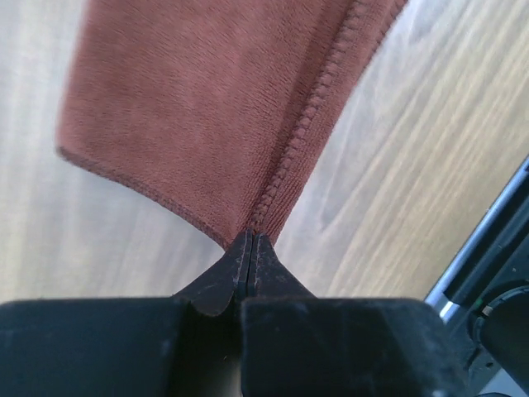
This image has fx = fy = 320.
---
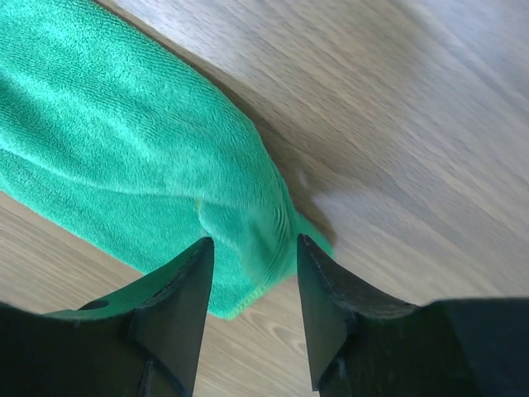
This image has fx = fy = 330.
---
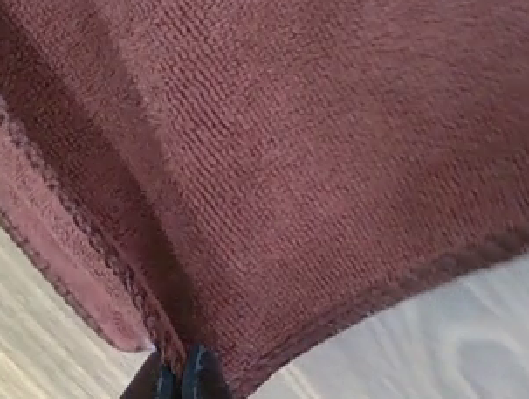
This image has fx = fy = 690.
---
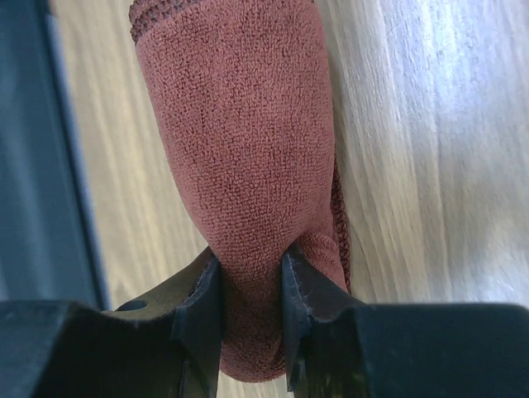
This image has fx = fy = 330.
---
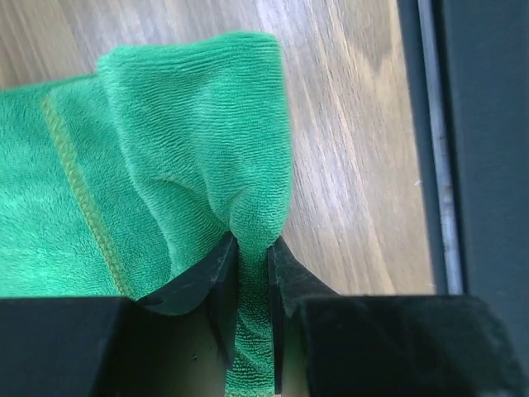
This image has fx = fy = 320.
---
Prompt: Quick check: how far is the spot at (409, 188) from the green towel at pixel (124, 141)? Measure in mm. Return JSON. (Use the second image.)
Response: {"answer_mm": 138}

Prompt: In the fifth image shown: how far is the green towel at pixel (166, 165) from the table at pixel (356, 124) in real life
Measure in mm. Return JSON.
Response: {"answer_mm": 92}

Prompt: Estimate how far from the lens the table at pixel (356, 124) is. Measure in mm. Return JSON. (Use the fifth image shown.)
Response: {"answer_mm": 159}

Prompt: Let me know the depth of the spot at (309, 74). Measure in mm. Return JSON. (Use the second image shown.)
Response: {"answer_mm": 135}

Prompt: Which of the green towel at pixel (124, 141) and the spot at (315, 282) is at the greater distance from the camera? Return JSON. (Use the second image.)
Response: {"answer": "green towel at pixel (124, 141)"}

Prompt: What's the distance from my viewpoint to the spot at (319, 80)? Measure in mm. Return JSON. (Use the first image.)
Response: {"answer_mm": 171}

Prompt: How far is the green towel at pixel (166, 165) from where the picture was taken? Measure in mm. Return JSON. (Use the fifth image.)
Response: {"answer_mm": 140}

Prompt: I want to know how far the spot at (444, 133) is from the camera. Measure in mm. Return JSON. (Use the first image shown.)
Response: {"answer_mm": 199}

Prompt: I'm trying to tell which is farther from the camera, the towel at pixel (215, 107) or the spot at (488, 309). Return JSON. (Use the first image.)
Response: {"answer": "spot at (488, 309)"}

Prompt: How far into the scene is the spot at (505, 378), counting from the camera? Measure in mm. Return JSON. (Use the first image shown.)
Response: {"answer_mm": 289}

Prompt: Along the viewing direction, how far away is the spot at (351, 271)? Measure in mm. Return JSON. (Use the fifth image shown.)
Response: {"answer_mm": 178}

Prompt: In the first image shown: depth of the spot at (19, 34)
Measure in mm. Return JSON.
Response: {"answer_mm": 159}

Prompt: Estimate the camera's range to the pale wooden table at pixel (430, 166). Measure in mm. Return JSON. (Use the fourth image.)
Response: {"answer_mm": 143}

